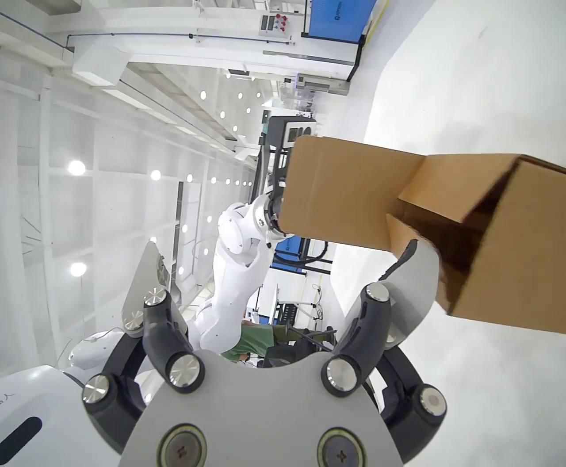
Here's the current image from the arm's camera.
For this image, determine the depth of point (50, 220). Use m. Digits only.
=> 2.84
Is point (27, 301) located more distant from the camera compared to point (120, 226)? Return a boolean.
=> false
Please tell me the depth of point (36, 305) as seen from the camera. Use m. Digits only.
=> 2.81
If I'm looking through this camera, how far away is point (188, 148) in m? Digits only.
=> 4.80
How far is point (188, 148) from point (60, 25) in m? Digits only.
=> 2.65
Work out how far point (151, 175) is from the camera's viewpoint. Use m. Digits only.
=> 4.13
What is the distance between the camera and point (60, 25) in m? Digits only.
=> 2.57
